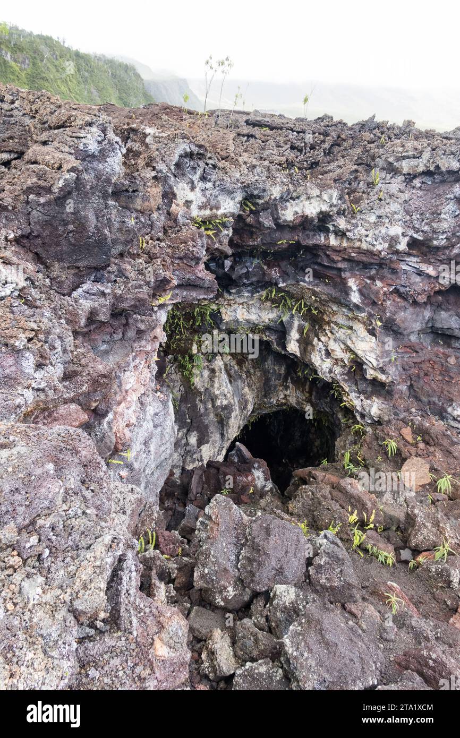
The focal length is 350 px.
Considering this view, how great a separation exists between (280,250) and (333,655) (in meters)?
8.30

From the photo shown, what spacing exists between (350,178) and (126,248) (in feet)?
19.8

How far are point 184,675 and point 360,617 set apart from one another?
7.43 ft

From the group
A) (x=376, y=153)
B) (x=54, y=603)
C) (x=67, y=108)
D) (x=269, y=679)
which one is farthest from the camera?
(x=376, y=153)

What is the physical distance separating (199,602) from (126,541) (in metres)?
1.72

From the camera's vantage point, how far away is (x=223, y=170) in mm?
7285

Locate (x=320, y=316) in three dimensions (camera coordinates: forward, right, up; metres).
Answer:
(9.91, 2.56, 1.50)

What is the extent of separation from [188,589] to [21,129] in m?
7.06

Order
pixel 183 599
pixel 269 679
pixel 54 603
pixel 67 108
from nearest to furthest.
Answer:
1. pixel 54 603
2. pixel 269 679
3. pixel 183 599
4. pixel 67 108

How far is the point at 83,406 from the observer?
5023 mm

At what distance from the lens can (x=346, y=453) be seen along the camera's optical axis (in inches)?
368

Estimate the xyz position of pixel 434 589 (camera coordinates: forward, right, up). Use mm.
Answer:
(5488, 3221, -3472)

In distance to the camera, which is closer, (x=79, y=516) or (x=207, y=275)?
(x=79, y=516)

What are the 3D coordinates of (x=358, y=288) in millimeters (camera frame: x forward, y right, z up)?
(8891, 3282, 2051)

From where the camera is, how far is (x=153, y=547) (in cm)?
491

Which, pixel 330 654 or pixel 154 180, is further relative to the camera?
pixel 154 180

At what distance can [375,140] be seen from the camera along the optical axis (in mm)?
9055

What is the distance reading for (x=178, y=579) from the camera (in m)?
4.54

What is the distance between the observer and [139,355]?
667 cm

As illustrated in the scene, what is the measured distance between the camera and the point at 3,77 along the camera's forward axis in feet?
59.1

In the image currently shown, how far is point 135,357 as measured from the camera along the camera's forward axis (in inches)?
255
